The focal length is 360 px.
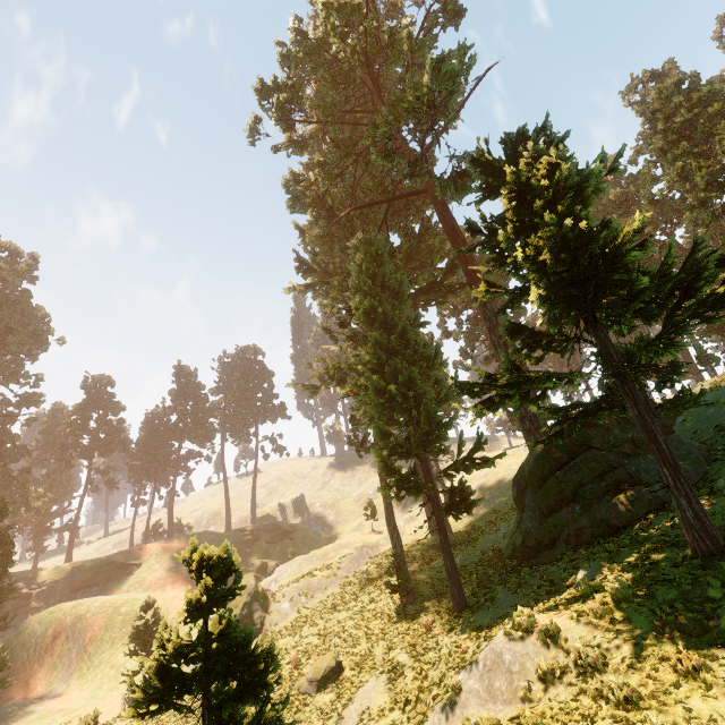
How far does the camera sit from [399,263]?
32.9 meters

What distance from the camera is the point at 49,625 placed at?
115 ft

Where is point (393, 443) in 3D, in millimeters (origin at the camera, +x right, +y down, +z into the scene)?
(1611, 4189, 18750)

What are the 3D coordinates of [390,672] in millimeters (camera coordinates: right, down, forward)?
(1156, 12907, 15102)

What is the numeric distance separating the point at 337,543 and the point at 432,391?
26653 millimetres

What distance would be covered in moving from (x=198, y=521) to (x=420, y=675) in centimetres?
7177

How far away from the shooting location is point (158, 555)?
5066 cm

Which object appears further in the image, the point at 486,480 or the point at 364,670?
the point at 486,480

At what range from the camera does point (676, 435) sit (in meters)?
18.1

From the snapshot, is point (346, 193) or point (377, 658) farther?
point (346, 193)

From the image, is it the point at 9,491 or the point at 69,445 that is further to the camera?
the point at 69,445

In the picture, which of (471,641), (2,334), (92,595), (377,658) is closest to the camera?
(471,641)

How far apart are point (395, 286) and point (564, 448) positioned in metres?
13.8

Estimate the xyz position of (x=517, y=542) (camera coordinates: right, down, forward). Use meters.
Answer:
(8.77, 10.18, 20.56)

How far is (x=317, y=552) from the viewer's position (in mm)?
37438

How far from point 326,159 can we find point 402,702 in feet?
125

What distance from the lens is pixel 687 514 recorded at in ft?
32.7

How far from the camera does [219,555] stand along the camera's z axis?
290 inches

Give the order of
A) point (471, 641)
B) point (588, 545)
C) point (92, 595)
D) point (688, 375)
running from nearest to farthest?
1. point (471, 641)
2. point (588, 545)
3. point (92, 595)
4. point (688, 375)

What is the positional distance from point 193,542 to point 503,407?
10655 mm

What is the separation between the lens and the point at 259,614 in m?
28.1

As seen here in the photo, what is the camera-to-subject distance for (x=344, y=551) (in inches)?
1457

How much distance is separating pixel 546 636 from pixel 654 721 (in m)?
4.07
